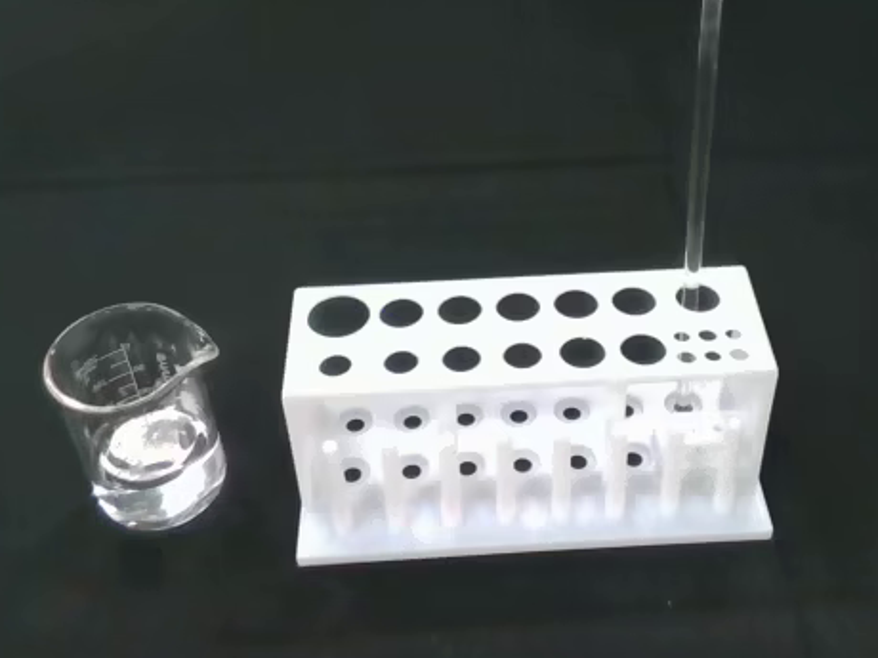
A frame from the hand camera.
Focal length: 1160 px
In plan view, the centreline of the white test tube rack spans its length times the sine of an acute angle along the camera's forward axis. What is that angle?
Roughly 1 deg.
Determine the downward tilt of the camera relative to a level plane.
Roughly 46 deg.
